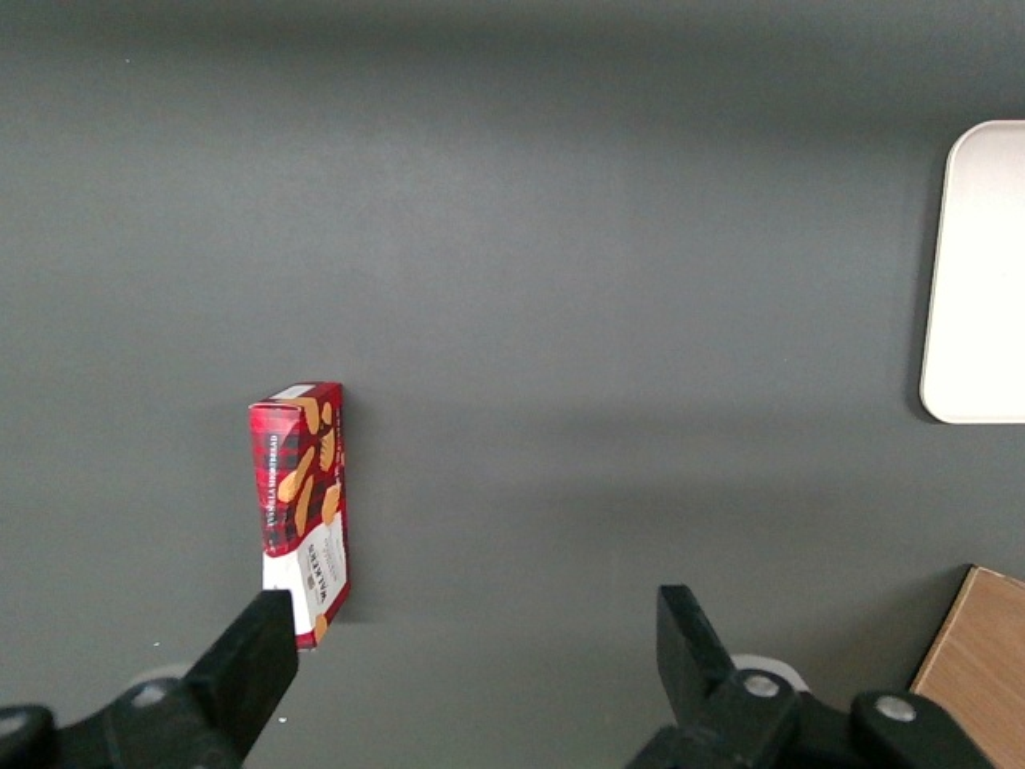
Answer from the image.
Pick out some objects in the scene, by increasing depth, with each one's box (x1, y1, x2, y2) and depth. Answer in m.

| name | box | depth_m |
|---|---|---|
| red shortbread cookie box | [250, 381, 349, 649] | 0.448 |
| brown wooden block | [911, 566, 1025, 769] | 0.536 |
| white plastic tray | [921, 120, 1025, 423] | 0.545 |

